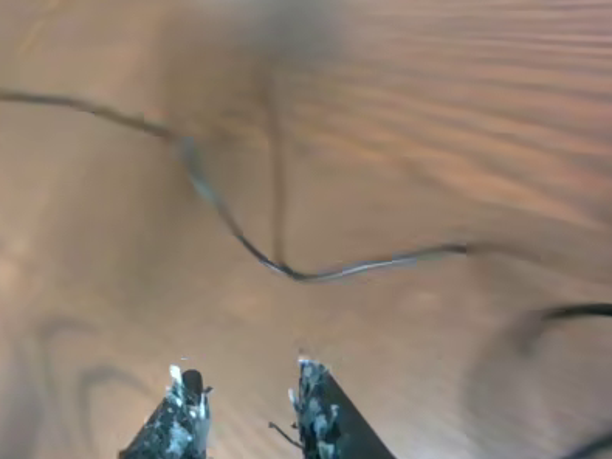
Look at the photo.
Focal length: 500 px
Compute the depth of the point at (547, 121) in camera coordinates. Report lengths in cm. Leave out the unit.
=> 24.8
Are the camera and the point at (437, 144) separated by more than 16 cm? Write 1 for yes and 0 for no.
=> 1
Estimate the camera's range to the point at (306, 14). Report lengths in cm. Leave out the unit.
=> 38.4
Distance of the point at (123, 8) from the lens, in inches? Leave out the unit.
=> 23.7
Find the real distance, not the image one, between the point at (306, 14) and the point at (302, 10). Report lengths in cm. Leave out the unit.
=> 0.8
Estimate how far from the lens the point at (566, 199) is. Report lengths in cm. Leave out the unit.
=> 23.0
